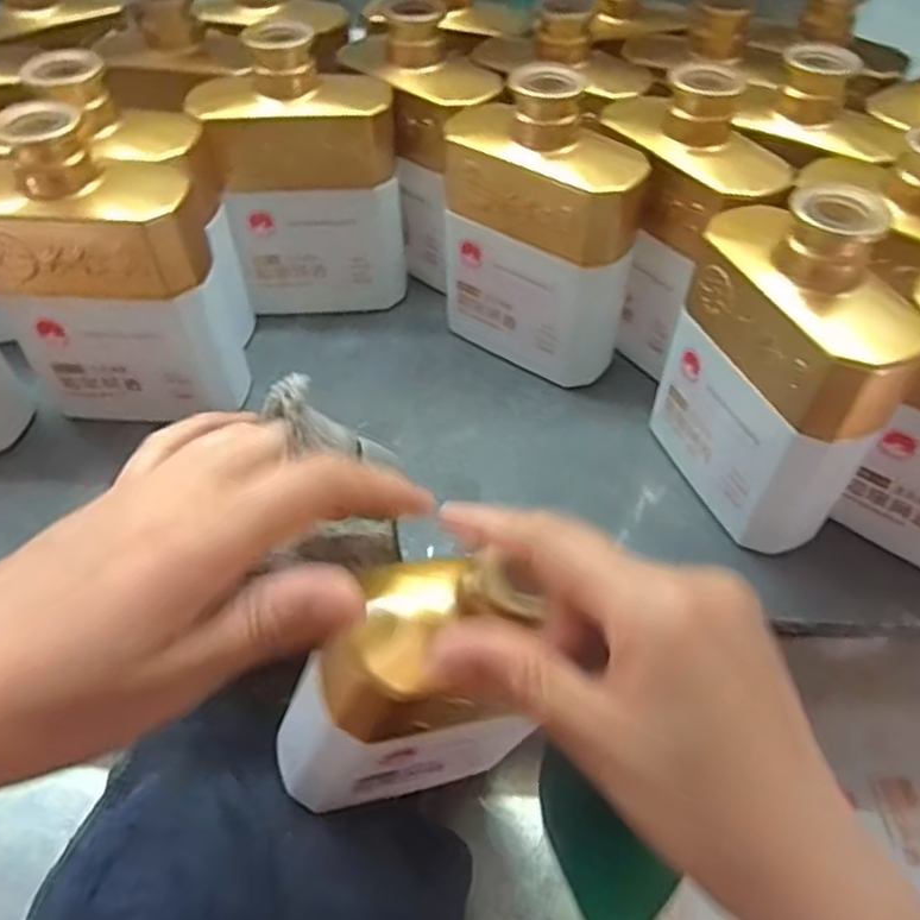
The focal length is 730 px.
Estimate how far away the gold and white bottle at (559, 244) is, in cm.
42.3
